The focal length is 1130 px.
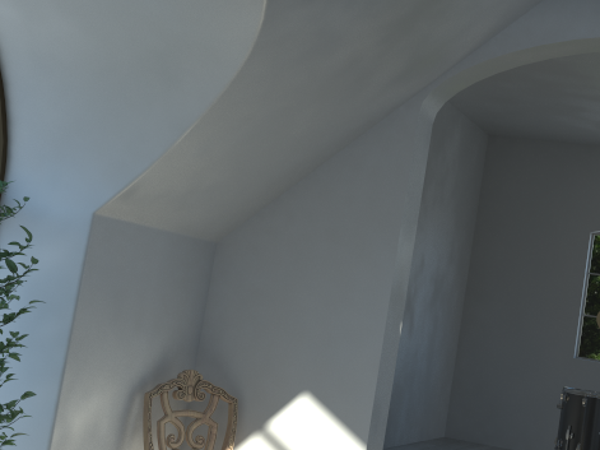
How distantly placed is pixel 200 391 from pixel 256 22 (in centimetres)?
219

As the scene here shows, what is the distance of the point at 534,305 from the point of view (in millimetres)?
10580

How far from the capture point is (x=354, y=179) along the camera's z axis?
5883 millimetres

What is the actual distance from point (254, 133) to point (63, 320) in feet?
3.86

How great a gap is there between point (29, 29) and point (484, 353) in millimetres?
6781

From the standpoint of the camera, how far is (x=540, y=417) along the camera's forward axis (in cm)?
1043

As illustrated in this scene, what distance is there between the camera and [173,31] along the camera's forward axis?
4.61 metres

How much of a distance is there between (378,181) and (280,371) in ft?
3.62

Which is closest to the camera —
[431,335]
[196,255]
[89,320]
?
[89,320]

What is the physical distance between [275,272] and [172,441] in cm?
100

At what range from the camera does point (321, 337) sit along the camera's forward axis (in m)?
5.85

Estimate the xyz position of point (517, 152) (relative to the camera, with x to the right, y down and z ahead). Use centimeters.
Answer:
(211, -70, 1082)

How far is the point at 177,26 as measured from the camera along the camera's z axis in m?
4.58

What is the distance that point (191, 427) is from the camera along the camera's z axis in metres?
5.77

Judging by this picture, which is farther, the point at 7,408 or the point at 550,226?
the point at 550,226

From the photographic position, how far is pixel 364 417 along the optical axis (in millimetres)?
5703

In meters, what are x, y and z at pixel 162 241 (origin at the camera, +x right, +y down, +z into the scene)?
(-0.67, 0.08, 5.64)

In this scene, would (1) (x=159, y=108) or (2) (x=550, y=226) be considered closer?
(1) (x=159, y=108)

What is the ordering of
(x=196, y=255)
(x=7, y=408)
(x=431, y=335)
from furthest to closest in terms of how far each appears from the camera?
(x=431, y=335), (x=196, y=255), (x=7, y=408)

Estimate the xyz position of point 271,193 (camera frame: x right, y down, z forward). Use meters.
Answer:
(-0.14, -0.17, 5.94)

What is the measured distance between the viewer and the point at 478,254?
10852 mm

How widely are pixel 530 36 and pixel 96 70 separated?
7.09ft

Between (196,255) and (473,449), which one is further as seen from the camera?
(473,449)
